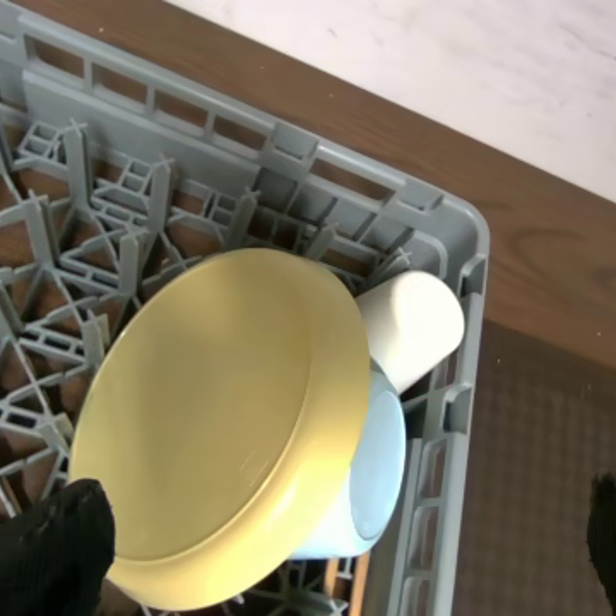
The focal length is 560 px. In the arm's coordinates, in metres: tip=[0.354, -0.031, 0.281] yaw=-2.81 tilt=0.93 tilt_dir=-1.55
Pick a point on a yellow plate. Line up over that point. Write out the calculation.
Yellow plate: pixel (216, 437)
Spot straight below the gripper: (199, 528)
Offset right in the picture ≈ 0.003 m
Offset up in the picture ≈ 0.037 m
Picture right, in the arm's axes = (cos(yaw), sin(yaw)) = (cos(-2.81), sin(-2.81)) = (-0.946, -0.326)
Picture up, in the arm's axes = (-sin(yaw), cos(yaw)) = (0.326, -0.946)
Move = offset right × picture right + offset up × picture up = 0.003 × (-0.946, -0.326) + 0.037 × (0.326, -0.946) = (0.009, -0.036) m
Target = tip + move = (0.354, -0.031) + (0.009, -0.036) = (0.363, -0.067) m
Length of the move = √(0.009² + (-0.036)²) = 0.037 m
Already lined up (within 0.02 m)? 0.037 ≥ 0.02, so no
